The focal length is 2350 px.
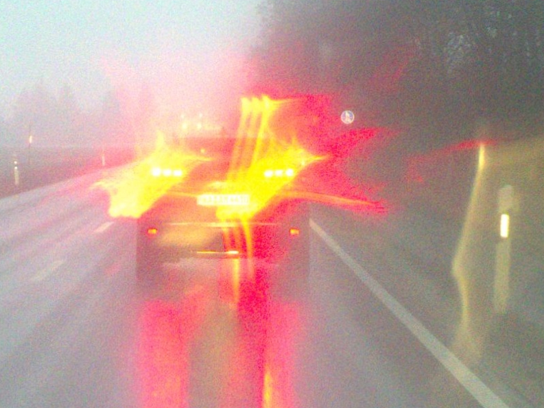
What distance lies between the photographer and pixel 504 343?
59.5 feet

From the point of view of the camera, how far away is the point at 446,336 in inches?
700

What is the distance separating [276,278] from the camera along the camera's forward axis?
74.3 feet

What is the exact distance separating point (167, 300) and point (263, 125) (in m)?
1.92

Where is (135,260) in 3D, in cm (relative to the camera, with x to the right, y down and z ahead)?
(-131, 54, 2254)

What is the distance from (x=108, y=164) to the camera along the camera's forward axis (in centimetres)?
2263

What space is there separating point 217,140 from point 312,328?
2.00m

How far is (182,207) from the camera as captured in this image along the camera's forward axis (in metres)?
22.6

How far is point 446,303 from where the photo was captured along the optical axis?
2142 centimetres

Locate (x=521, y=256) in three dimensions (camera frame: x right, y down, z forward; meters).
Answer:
(2.09, 0.43, 19.68)

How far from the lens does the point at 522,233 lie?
64.9 feet

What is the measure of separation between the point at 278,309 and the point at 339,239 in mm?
909

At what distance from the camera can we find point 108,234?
22597 mm

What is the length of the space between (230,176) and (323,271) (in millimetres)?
1282

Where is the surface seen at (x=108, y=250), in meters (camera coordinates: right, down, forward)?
(-1.57, 0.44, 22.56)

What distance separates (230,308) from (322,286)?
90 centimetres

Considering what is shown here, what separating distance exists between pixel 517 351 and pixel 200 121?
5796mm

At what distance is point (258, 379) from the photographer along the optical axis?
22.6m
